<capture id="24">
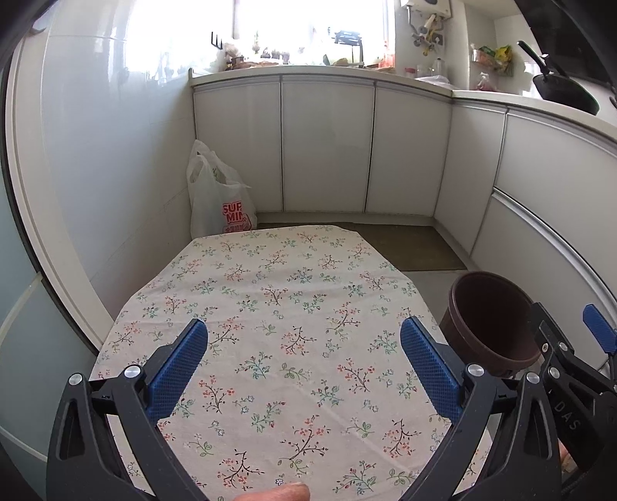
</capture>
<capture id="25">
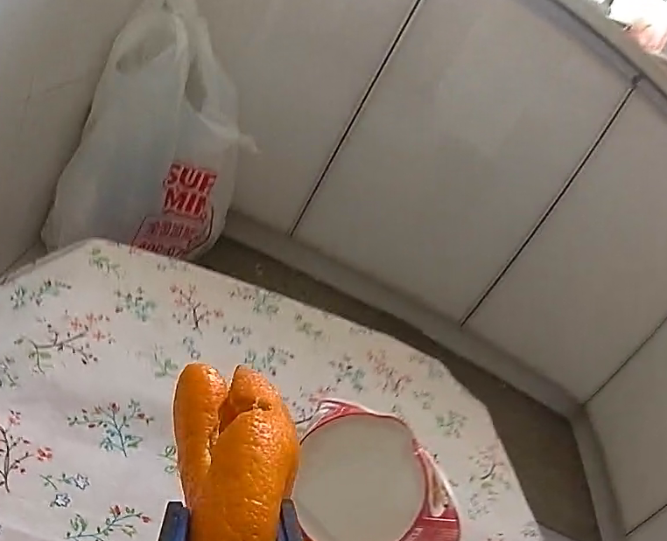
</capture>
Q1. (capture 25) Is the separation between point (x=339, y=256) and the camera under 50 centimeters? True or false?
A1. False

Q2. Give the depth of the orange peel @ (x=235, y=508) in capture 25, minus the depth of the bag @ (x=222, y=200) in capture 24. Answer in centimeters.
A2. -79.4 centimeters

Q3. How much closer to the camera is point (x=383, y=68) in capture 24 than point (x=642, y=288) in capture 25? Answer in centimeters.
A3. 24.6 centimeters

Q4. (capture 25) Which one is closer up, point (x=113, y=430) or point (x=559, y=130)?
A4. Point (x=113, y=430)

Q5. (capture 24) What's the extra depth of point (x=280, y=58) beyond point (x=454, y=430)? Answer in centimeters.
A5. 109.6 centimeters

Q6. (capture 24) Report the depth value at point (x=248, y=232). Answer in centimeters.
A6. 63.1 centimeters

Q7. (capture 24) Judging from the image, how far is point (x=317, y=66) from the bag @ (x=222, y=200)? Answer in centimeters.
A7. 69.0 centimeters

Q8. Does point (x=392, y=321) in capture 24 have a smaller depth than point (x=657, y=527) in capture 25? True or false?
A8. True

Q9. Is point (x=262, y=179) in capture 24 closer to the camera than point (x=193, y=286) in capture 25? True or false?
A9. False

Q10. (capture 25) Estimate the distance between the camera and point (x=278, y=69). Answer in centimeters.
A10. 88.9 centimeters

